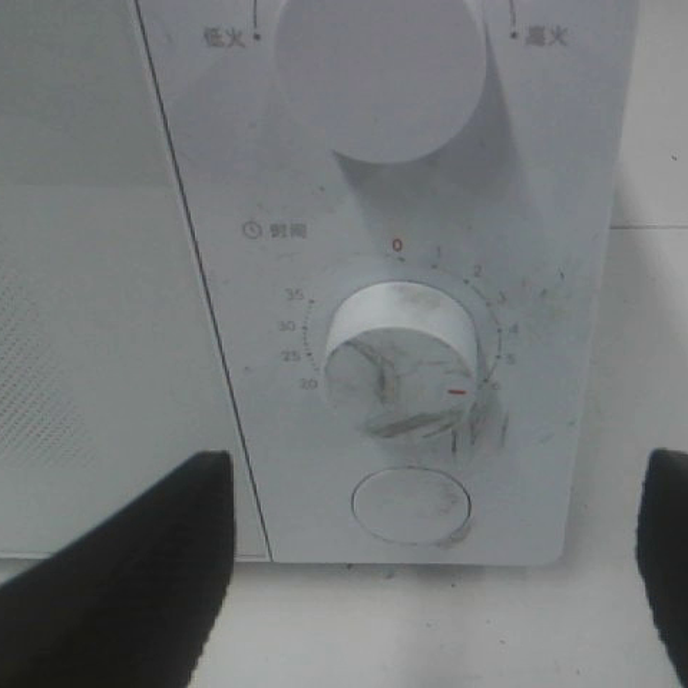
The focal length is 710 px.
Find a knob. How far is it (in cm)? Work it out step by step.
Position in the image: (380, 75)
Opposite edges: (281, 81), (483, 81)
Span in pixels = 483 − 281 = 202 px
Actual span ≈ 3.5 cm
Distance = focal length × actual span / span in pixels = 710 × 3.5 / 202 = 12.3 cm
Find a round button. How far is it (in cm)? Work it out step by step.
Position in the image: (406, 505)
Opposite edges: (353, 505), (469, 505)
Span in pixels = 469 − 353 = 116 px
Actual span ≈ 3.5 cm
Distance = focal length × actual span / span in pixels = 710 × 3.5 / 116 = 21.4 cm
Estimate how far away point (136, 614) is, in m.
0.08
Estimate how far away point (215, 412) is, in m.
0.20
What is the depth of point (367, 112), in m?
0.13
